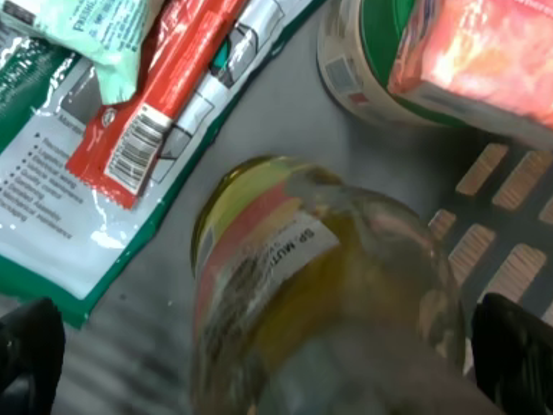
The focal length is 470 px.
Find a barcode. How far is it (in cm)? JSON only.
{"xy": [134, 155], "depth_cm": 17.8}
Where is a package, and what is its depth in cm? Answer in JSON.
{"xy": [530, 58], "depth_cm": 10.0}
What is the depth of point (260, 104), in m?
0.202
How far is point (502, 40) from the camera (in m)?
0.099
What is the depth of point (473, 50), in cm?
9.9
